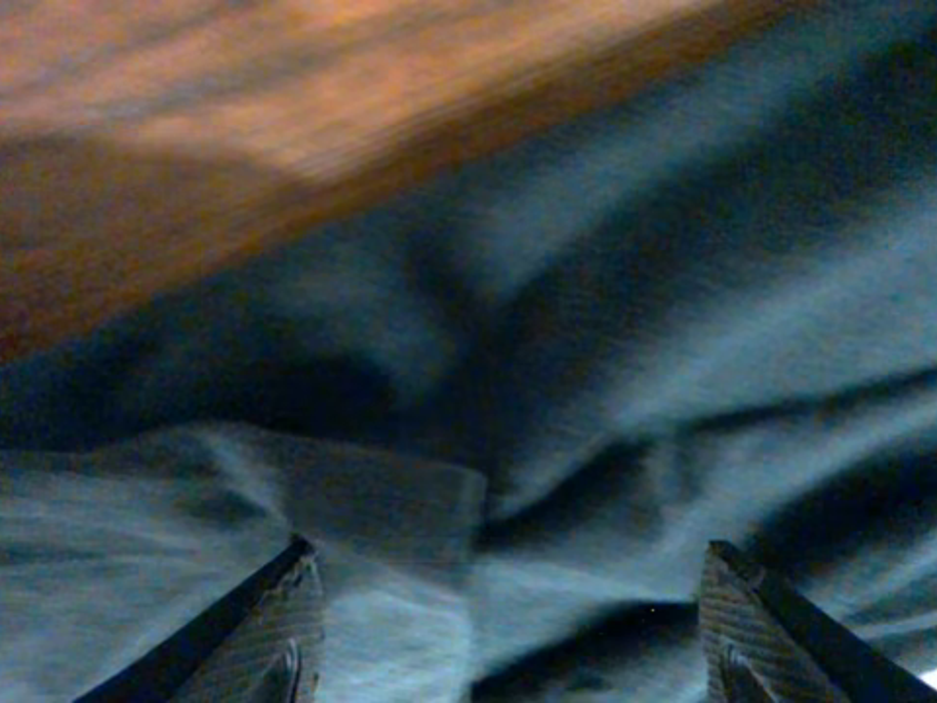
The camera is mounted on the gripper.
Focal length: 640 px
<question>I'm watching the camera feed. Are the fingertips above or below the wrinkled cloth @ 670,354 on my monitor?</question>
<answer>below</answer>
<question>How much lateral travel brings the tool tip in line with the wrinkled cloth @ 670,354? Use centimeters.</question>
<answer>2.5 centimeters right</answer>
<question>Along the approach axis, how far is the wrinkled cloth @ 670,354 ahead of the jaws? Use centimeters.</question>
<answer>1.8 centimeters</answer>
